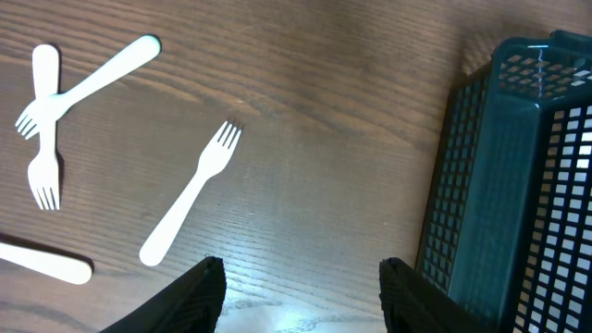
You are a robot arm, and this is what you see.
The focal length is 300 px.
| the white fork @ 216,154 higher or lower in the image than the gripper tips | Higher. |
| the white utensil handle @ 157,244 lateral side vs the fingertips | Left. |
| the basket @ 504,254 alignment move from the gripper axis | 21.8 cm to the right and 14.8 cm down. |
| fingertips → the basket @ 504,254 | 31.4 cm. |
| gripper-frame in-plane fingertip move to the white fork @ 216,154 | 8.0 cm to the left and 4.8 cm down. |
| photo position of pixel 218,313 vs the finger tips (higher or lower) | Lower. |
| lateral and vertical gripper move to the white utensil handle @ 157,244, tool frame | 13.9 cm to the left and 12.7 cm down. |
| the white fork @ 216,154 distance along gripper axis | 20.3 cm. |
